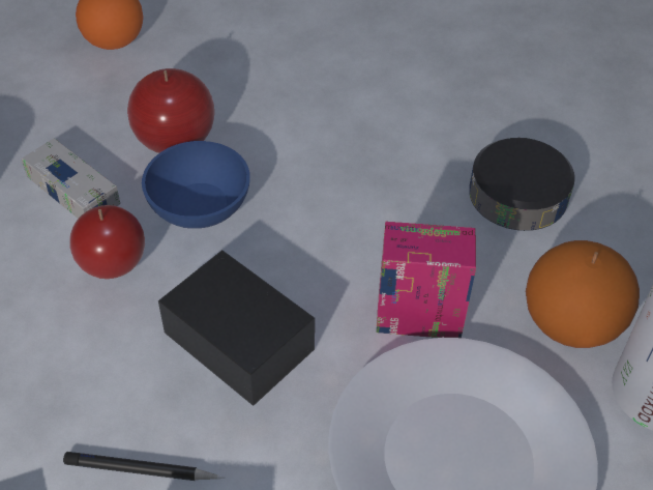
closest to cam between the bowl @ [196, 183] and the pen @ [137, 466]?
=> The pen.
Which is farther from the spot the photo was taken from, the box @ [238, 326] or the spot at [362, 130]?
=> The spot at [362, 130].
How far off is the plate @ [459, 433] from whoever took this picture?
=> Around 68.8 centimetres.
From the viewpoint of this shot, is the spot at [168, 81] under 60 centimetres away? Write 1 for yes and 0 for no.
=> 0
Give me the depth of the spot at [604, 275].
=> Around 69.5 centimetres.
How much distance separates the camera from the spot at [353, 380]?
=> Around 69.8 centimetres.
